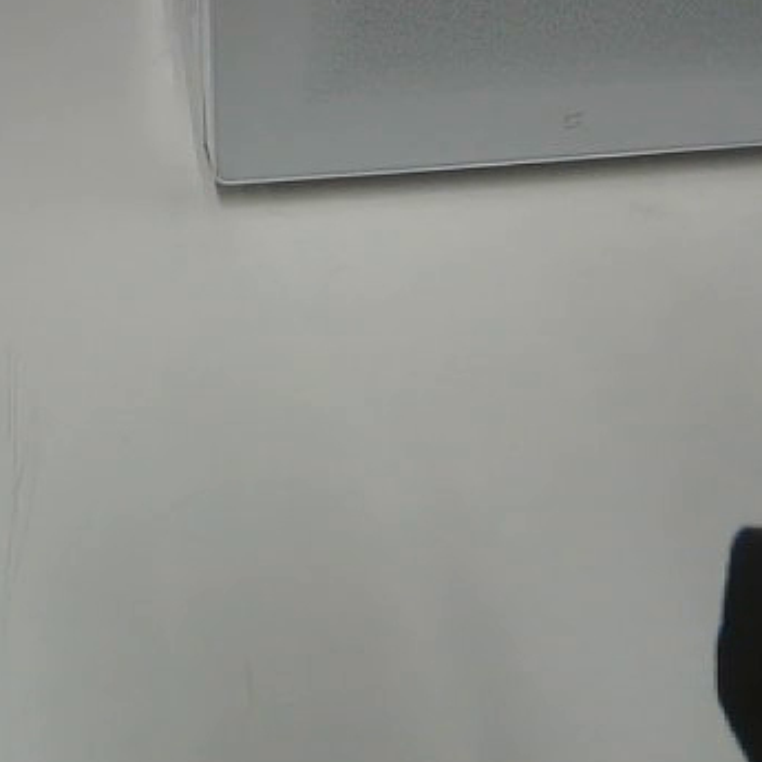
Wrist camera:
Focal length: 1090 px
Input: Which way is the microwave at (581,32) from the fingertips, left or right, and how far?
Options: 138 millimetres to the right | 138 millimetres to the left
Output: 138 millimetres to the right
Input: Tell me the distance from the viewpoint to the microwave at (581,32).
Options: 494 millimetres | 714 millimetres
Output: 494 millimetres
